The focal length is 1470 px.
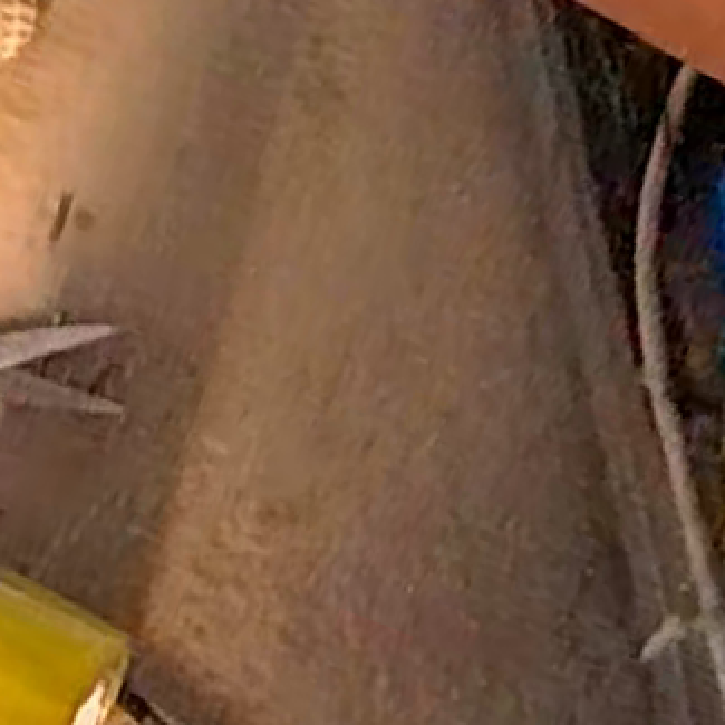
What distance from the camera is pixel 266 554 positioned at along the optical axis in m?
0.61

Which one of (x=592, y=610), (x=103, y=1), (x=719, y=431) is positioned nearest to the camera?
(x=719, y=431)

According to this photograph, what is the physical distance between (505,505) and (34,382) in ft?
0.67

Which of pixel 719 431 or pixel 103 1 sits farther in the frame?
pixel 103 1

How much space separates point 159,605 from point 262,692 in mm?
55

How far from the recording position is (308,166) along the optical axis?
0.68m

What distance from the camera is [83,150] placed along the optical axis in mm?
680

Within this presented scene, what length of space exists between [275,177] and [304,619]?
0.687 feet

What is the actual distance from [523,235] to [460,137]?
60mm

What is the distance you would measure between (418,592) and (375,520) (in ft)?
0.12

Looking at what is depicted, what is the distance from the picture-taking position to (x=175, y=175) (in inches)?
26.72

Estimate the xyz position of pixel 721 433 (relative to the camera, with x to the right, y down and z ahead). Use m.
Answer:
(0.117, 0.023, 0.495)

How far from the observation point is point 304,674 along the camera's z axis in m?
0.58

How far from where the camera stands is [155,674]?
1.900 feet

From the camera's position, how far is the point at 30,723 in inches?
18.96

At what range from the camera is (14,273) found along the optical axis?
2.112 ft

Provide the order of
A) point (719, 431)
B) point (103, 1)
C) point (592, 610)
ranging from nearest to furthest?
1. point (719, 431)
2. point (592, 610)
3. point (103, 1)

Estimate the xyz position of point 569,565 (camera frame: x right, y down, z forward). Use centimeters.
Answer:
(8.3, 8.2, 60.2)

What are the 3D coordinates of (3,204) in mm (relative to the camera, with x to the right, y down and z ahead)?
(-165, -73, 663)

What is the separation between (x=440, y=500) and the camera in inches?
24.48

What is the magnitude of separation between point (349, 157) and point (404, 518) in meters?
0.17

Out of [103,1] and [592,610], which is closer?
[592,610]
